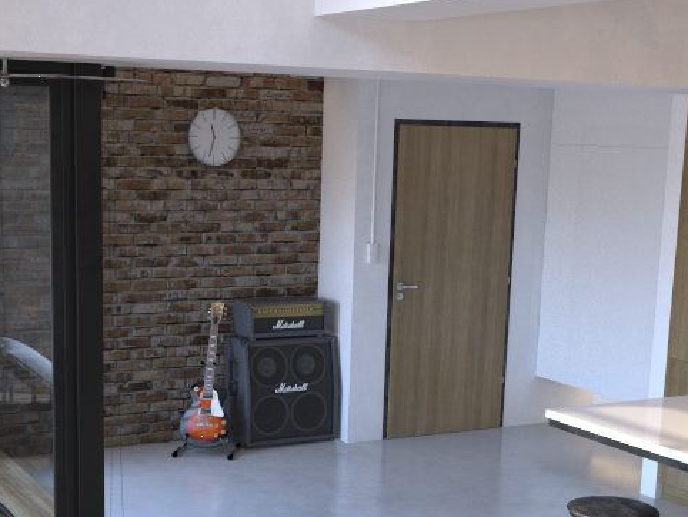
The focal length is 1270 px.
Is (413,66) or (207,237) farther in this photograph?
(207,237)

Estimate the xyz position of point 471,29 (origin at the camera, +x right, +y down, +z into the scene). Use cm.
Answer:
(47, -83, 476)

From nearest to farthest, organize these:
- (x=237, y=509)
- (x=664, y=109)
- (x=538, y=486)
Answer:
(x=237, y=509), (x=538, y=486), (x=664, y=109)

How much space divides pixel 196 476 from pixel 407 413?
175 cm

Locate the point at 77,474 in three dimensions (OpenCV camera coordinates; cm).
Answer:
(-101, 81, 470)

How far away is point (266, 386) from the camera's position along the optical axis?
8.15 metres

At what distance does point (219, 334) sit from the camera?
8.34 m

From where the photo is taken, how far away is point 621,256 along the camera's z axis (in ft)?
27.3

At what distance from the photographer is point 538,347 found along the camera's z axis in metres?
9.07

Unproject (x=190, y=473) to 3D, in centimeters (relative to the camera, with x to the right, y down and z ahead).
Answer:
(-92, 129, 749)

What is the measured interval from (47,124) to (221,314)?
12.3 feet

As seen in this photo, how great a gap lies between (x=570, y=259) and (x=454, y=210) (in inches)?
35.0

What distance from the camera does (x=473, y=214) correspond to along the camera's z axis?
8670mm

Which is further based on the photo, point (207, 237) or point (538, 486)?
point (207, 237)

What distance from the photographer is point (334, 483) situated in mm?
7382

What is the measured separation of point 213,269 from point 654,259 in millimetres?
2813

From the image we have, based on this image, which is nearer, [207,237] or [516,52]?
[516,52]

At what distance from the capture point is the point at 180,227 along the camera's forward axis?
813cm

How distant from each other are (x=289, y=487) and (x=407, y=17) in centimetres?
360

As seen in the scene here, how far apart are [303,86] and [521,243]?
1.87 m

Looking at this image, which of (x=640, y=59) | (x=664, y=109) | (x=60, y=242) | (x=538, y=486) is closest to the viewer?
(x=60, y=242)

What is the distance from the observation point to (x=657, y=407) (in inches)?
215

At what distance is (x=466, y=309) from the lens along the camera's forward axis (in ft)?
28.6
